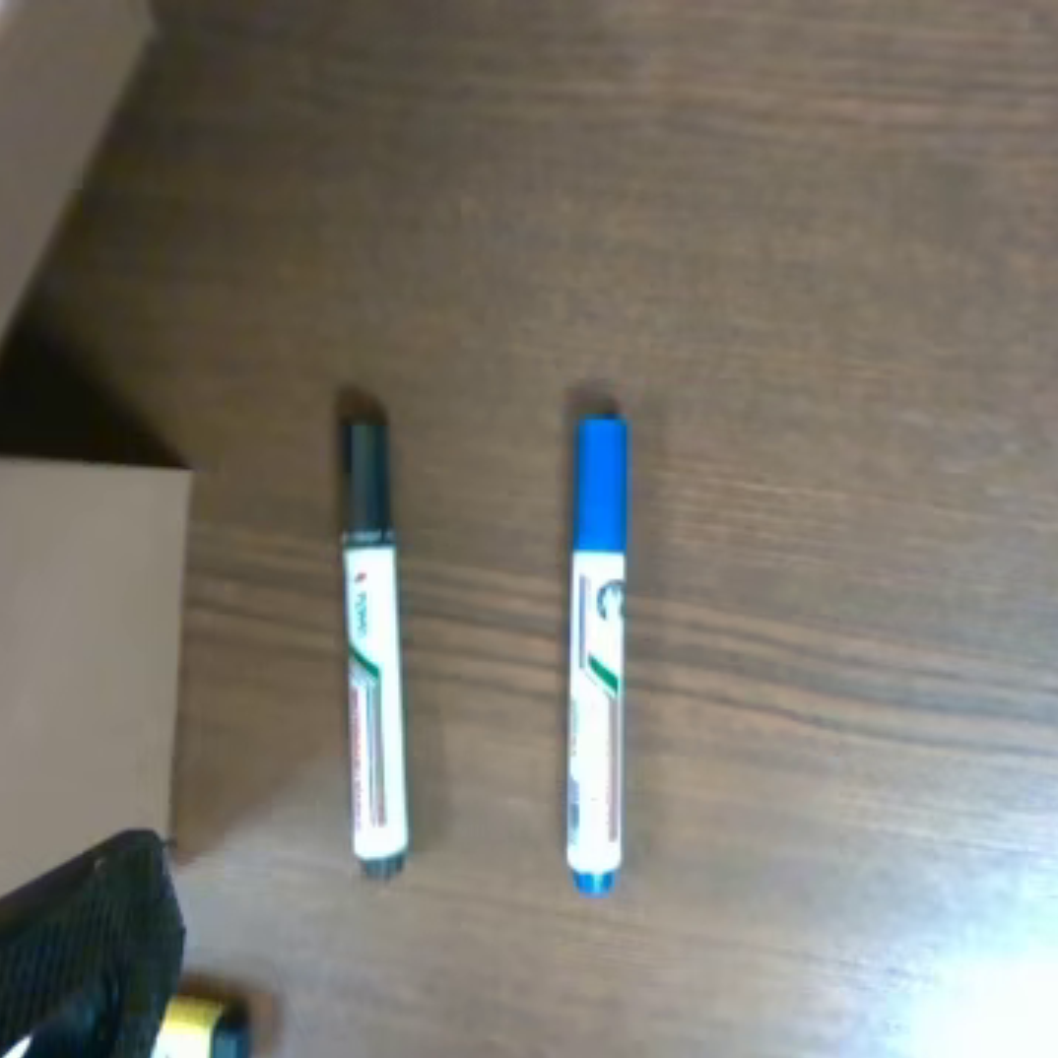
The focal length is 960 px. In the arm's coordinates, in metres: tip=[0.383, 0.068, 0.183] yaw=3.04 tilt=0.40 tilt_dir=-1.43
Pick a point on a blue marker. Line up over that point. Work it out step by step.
Blue marker: at (595, 778)
Where the gripper would land: (710, 617)
Gap right in the picture: about -0.032 m
Gap up in the picture: about -0.047 m
Picture right, in the arm's axes = (cos(yaw), sin(yaw)) = (cos(3.04), sin(3.04)) = (-0.995, 0.101)
Picture up, in the arm's axes = (-sin(yaw), cos(yaw)) = (-0.101, -0.995)
Move = gap right * picture right + gap up * picture up = -0.032 * (-0.995, 0.101) + (-0.047) * (-0.101, -0.995) = (0.037, 0.044) m
Target = tip + move = (0.383, 0.068) + (0.037, 0.044) = (0.420, 0.112) m
Length of the move = sqrt(0.037^2 + 0.044^2) = 0.057 m
Lined up already (within 0.02 m)? 0.057 >= 0.02, so no
